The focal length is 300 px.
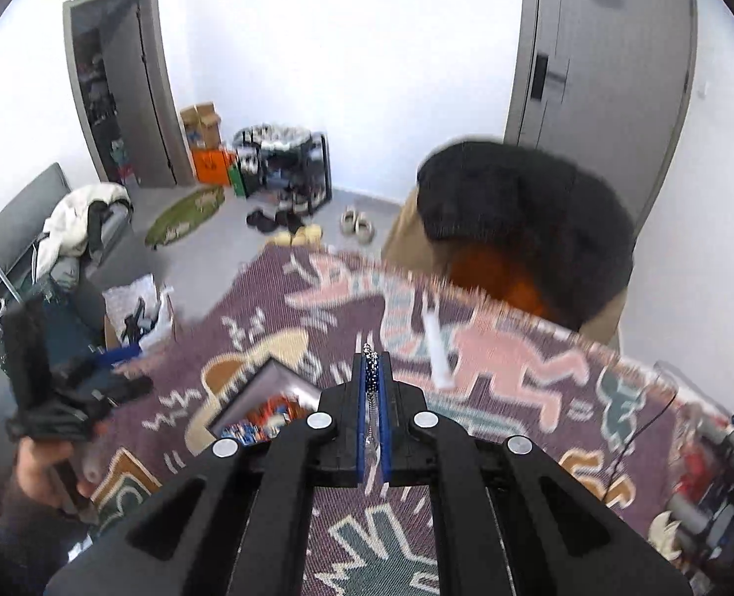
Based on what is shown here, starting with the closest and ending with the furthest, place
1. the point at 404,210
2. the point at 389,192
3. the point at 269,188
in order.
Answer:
the point at 404,210
the point at 389,192
the point at 269,188

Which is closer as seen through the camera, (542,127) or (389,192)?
(542,127)

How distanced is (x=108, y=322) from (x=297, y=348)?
47.50 inches

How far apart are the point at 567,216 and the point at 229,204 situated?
2.212 metres

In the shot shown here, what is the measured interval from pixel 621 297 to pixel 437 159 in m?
0.466

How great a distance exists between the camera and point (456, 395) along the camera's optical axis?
35.5 centimetres

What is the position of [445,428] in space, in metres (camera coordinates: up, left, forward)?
(-0.035, -0.021, 0.074)

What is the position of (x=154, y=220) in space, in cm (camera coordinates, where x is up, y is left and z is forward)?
(62.0, 176.1, 199.8)

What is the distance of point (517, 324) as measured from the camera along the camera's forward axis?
1.311 feet

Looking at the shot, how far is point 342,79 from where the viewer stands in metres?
1.364

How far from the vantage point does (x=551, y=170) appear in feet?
1.546

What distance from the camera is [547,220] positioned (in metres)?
0.479

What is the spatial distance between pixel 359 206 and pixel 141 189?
2505mm

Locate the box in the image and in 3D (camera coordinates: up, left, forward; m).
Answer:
(263, 387), at (-0.106, 0.121, 0.331)

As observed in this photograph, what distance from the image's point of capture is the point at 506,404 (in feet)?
1.123

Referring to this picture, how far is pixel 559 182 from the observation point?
0.464m

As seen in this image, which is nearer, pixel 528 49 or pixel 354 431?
pixel 354 431

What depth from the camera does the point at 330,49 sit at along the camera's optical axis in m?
1.238
